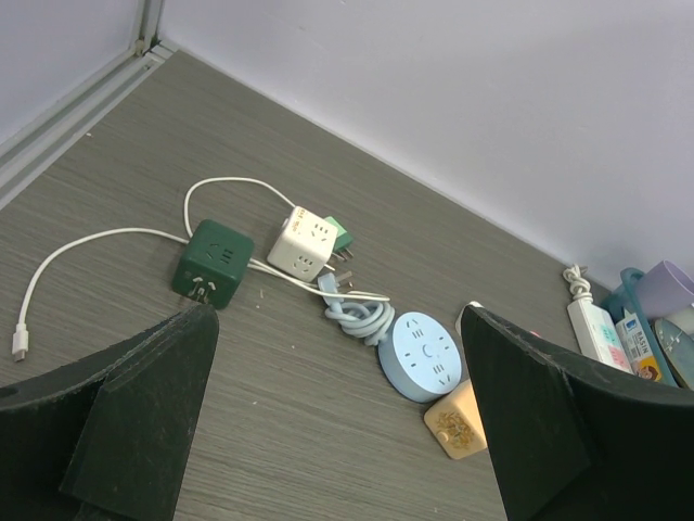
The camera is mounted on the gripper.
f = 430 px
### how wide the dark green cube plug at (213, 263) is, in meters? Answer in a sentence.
The real-world width of the dark green cube plug at (213, 263) is close to 0.056 m.

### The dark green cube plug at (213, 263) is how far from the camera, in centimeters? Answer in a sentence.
In camera coordinates, the dark green cube plug at (213, 263) has a depth of 37.9 cm.

